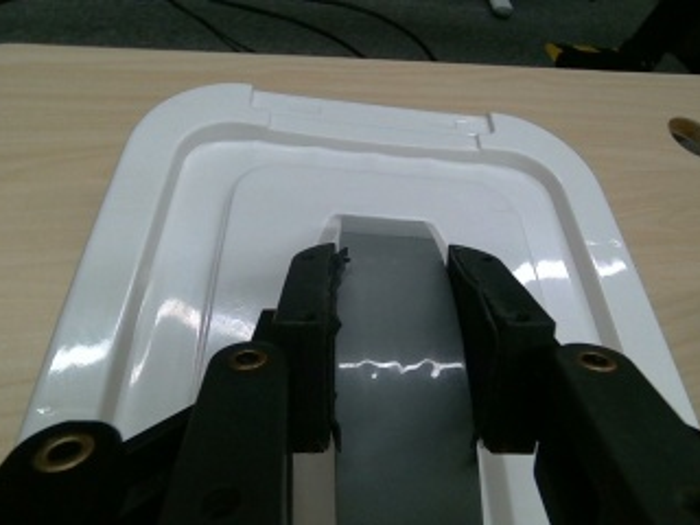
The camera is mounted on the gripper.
<question>Estimate the distance from the camera to the point at (x=567, y=427). [cm]</question>
<answer>6.6 cm</answer>
<question>Tell me the distance between the camera and the point at (x=29, y=239). [cm]</question>
<answer>24.2 cm</answer>
<question>Quick one: depth of the point at (x=696, y=95)? [cm]</question>
<answer>45.0 cm</answer>
<question>Please tell me the depth of the point at (x=589, y=388) as seen from the camera. [cm]</question>
<answer>6.6 cm</answer>
